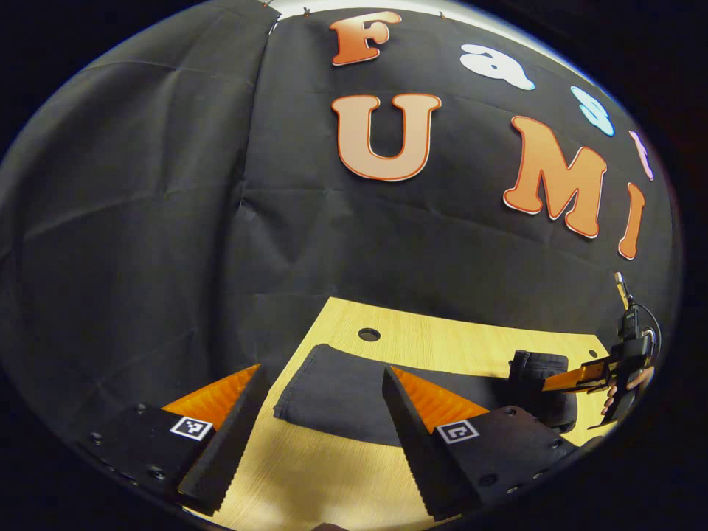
depth check: the point at (275,171) vs the booth wall located at (152,221), which is farther point at (275,171)
I want to know how far the booth wall located at (152,221) is from the point at (382,422). Report lengths in mm. 640
Which one is closer up, the point at (186,302) or the point at (221,317)? point at (186,302)
From this vantage point, how far off is the point at (382,422) (mm)? 301
